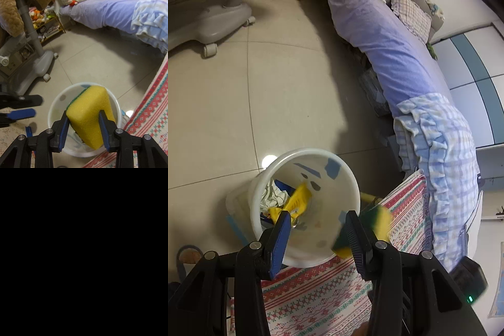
Please give distance of the yellow wrapper seen at (298, 199) from pixel (388, 100).
(1) 334.0 cm
(2) 92.1 cm
(3) 48.3 cm
(4) 175.4 cm

(3)

Which of the yellow wrapper seen at (298, 199) and the frilly checked blanket seen at (445, 155) is at the front, depth-wise?
(1) the yellow wrapper
(2) the frilly checked blanket

(1)

Need the closer of pixel (412, 169) and pixel (453, 168) to the camera.
(1) pixel (412, 169)
(2) pixel (453, 168)

(2)

